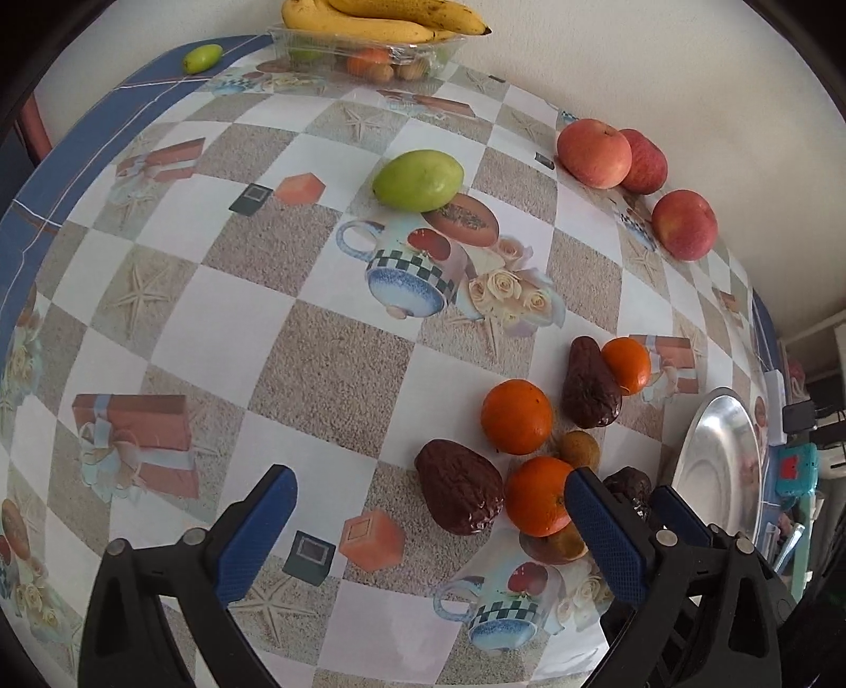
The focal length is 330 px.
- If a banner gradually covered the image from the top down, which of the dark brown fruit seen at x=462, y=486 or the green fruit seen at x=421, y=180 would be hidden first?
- the green fruit
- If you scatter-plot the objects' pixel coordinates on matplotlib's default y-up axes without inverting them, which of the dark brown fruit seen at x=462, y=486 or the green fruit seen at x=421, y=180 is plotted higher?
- the dark brown fruit
